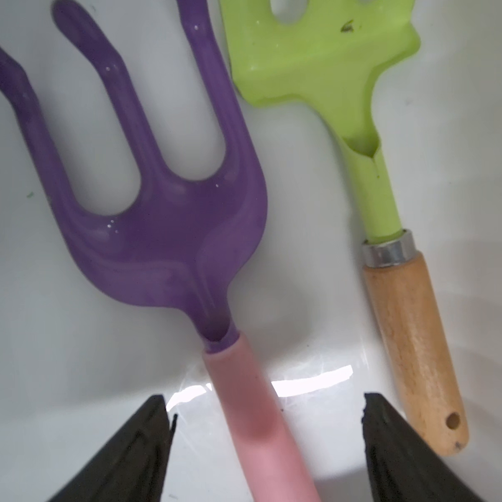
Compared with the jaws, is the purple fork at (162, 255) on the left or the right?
Left.

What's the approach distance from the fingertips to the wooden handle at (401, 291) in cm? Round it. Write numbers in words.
Two centimetres.

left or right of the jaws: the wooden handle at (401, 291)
Right.

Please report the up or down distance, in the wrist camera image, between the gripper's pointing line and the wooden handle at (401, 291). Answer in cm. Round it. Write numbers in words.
Three centimetres up.

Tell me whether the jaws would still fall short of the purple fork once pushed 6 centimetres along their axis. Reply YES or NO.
NO.

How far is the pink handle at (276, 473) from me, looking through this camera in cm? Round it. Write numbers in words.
Ten centimetres.

